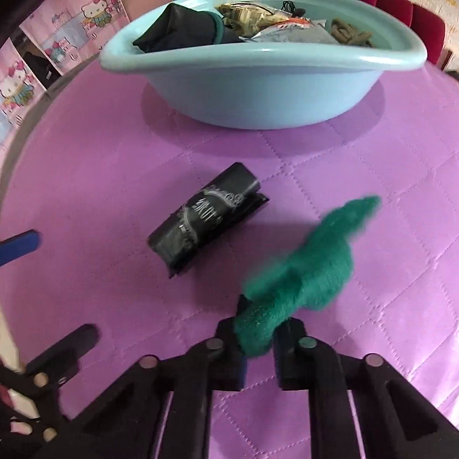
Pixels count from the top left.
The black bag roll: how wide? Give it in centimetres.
About 2.6 cm
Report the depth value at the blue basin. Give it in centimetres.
About 8.2 cm
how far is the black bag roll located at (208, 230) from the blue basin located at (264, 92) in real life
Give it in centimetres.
About 7.5 cm
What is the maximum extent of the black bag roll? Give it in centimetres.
About 6.7 cm
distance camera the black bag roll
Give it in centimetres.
About 11.1 cm
